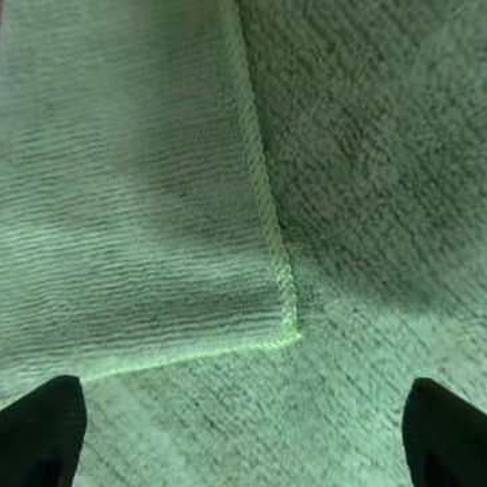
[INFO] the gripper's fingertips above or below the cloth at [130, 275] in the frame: below
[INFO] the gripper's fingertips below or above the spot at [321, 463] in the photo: above
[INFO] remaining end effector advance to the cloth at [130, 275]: 5.2 centimeters
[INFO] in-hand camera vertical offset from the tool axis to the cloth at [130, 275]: 0.1 centimeters up
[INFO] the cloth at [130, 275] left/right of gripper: left
